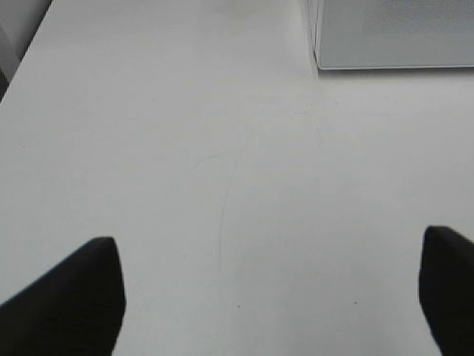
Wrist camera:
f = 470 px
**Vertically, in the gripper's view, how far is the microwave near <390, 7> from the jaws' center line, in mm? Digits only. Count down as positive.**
-44

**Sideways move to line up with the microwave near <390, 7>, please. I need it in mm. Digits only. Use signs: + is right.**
122

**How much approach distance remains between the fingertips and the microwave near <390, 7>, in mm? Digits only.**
385

